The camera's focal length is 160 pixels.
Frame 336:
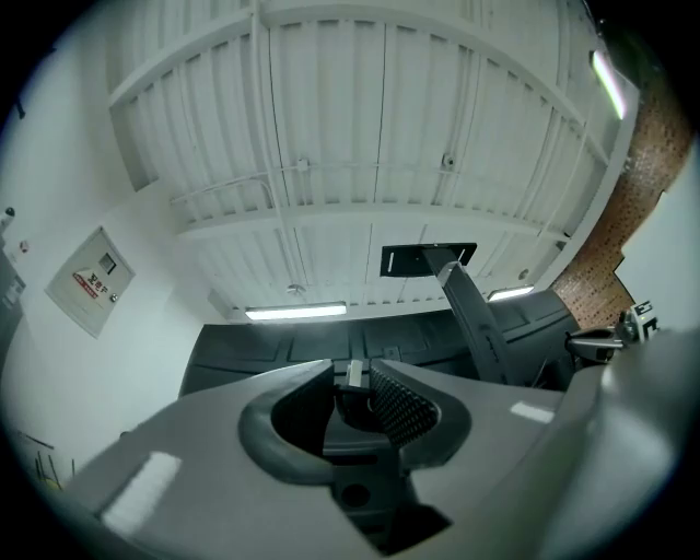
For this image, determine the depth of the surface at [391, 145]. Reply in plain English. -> Around 101.1 cm.
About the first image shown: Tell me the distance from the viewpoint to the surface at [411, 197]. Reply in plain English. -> 132.1 cm or so.
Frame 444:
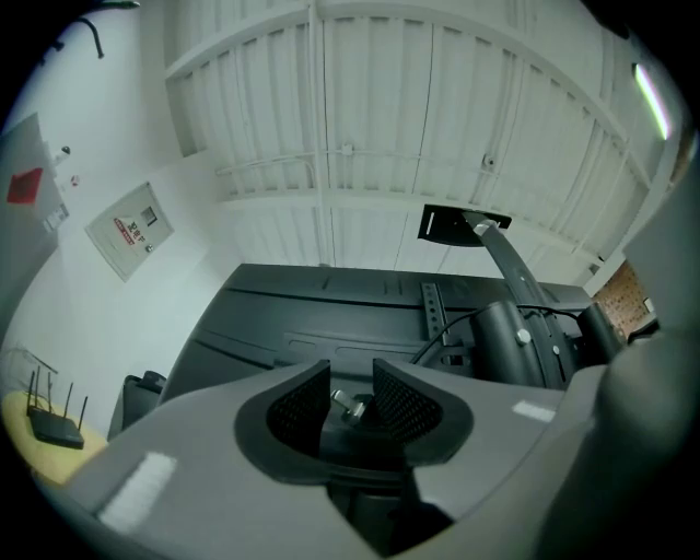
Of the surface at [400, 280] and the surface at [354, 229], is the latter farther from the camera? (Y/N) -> Y
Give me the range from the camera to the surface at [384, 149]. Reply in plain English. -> 107.5 cm or so.
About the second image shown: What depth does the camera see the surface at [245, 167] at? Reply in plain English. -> Roughly 125.8 cm from the viewpoint.
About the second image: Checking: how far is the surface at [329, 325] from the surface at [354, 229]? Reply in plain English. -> About 154.1 cm.
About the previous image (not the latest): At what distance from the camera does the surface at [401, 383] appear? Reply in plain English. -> The camera is 7.2 cm from the surface at [401, 383].
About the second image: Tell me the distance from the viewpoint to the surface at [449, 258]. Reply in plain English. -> The surface at [449, 258] sits about 174.9 cm away.
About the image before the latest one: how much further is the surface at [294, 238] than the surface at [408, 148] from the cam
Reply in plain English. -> About 54.3 cm further away.
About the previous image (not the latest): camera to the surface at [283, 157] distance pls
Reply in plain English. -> 102.0 cm.
